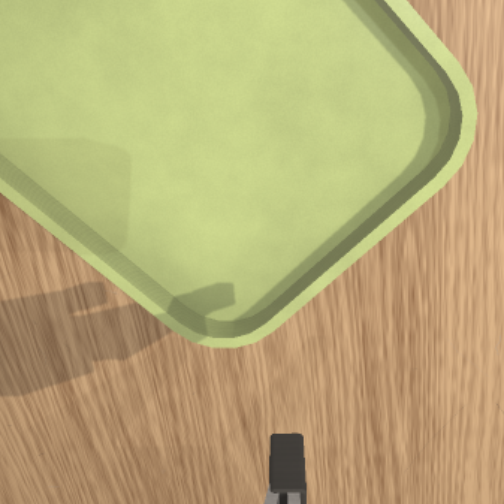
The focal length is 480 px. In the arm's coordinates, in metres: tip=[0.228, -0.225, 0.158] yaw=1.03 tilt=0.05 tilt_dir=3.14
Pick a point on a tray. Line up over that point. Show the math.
Tray: at (193, 121)
Spot straight below the gripper: (353, 261)
Error right in the image ≈ -0.070 m
Error up in the image ≈ 0.061 m
Image right, in the arm's axes = (cos(yaw), sin(yaw)) = (cos(1.03), sin(1.03)) = (0.515, 0.857)
Image up, in the arm's axes = (-sin(yaw), cos(yaw)) = (-0.857, 0.515)
Move = error right × image right + error up × image up = -0.070 × (0.515, 0.857) + 0.061 × (-0.857, 0.515) = (-0.088, -0.029) m
Target = tip + move = (0.228, -0.225) + (-0.088, -0.029) = (0.140, -0.254) m
Distance to move = √((-0.088)² + (-0.029)²) = 0.093 m
Lined up to begin with (within 0.02 m)? 0.093 ≥ 0.02, so no
